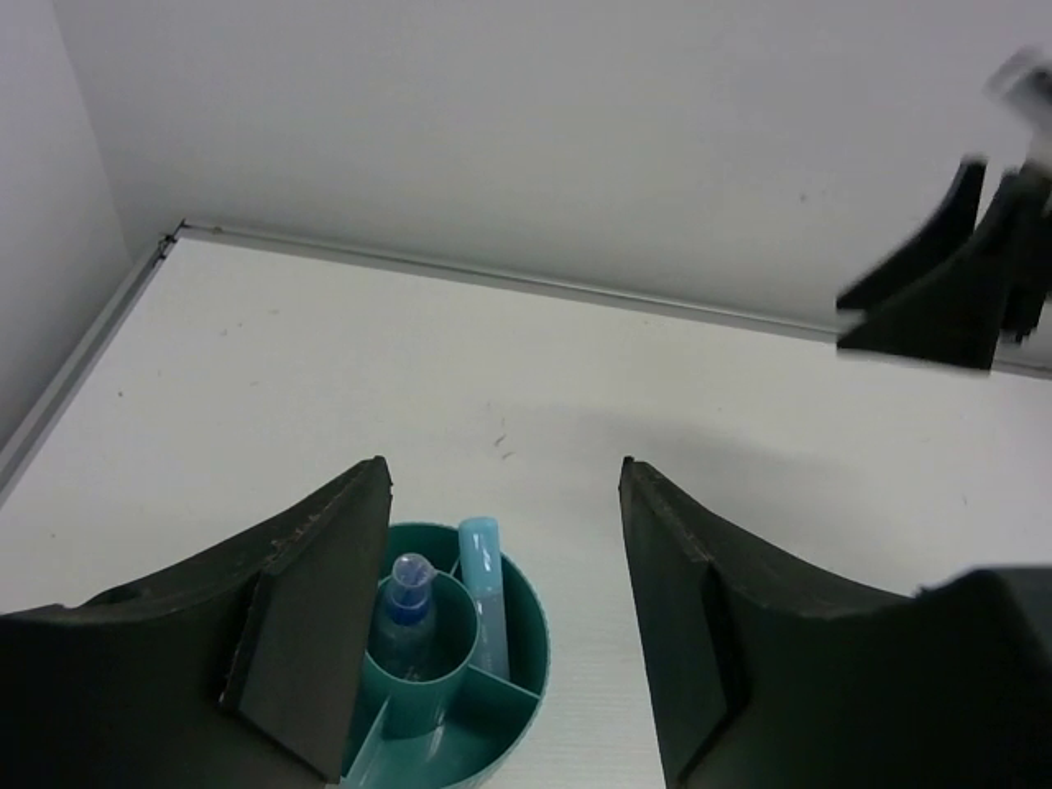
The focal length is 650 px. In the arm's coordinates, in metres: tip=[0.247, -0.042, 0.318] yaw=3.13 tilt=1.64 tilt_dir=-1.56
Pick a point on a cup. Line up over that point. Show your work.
Cup: pixel (493, 715)
Going straight down, the gripper lands: below the picture
Gap right in the picture ≈ 0.041 m
Gap up in the picture ≈ 0.033 m
Picture right, in the arm's axes = (cos(yaw), sin(yaw)) = (cos(3.13), sin(3.13)) = (-1.000, 0.012)
Picture up, in the arm's axes = (-sin(yaw), cos(yaw)) = (-0.012, -1.000)
Move = gap right × picture right + gap up × picture up = 0.041 × (-1.000, 0.012) + 0.033 × (-0.012, -1.000) = (-0.041, -0.033) m
New position = tip + move = (0.247, -0.042) + (-0.041, -0.033) = (0.206, -0.075) m
Length of the move = √((-0.041)² + (-0.033)²) = 0.053 m
Already lined up (within 0.02 m)? 0.053 ≥ 0.02, so no
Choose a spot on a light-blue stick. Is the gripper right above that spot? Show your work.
Light-blue stick: pixel (482, 594)
Going straight down, the gripper lands: below the picture
Gap right in the picture ≈ 0.025 m
Gap up in the picture ≈ 0.085 m
Picture right, in the arm's axes = (cos(yaw), sin(yaw)) = (cos(3.13), sin(3.13)) = (-1.000, 0.012)
Picture up, in the arm's axes = (-sin(yaw), cos(yaw)) = (-0.012, -1.000)
Move = gap right × picture right + gap up × picture up = 0.025 × (-1.000, 0.012) + 0.085 × (-0.012, -1.000) = (-0.026, -0.085) m
New position = tip + move = (0.247, -0.042) + (-0.026, -0.085) = (0.221, -0.127) m
Length of the move = √((-0.026)² + (-0.085)²) = 0.089 m
Lined up (within 0.02 m)? 0.089 ≥ 0.02, so no
